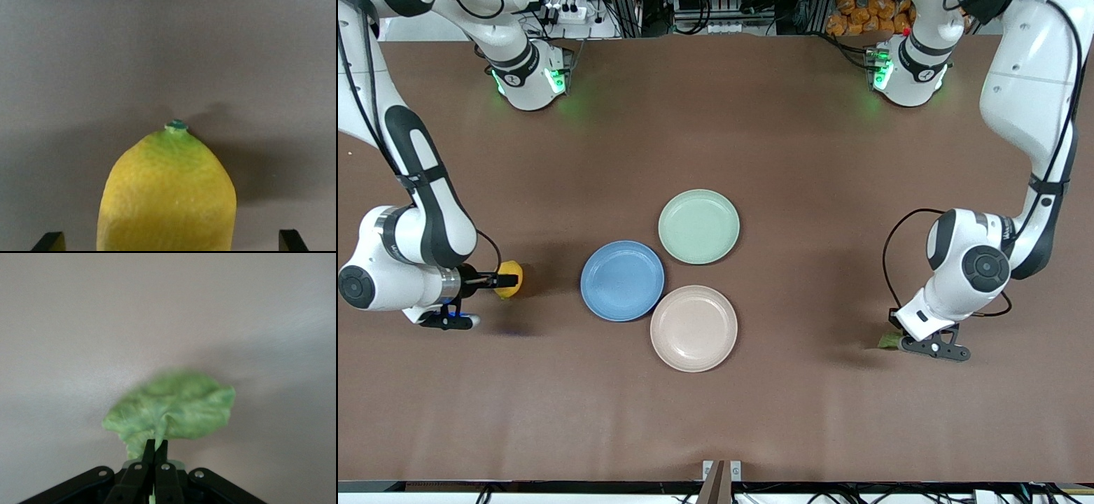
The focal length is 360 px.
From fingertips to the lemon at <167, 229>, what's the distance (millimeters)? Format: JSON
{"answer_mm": 21}
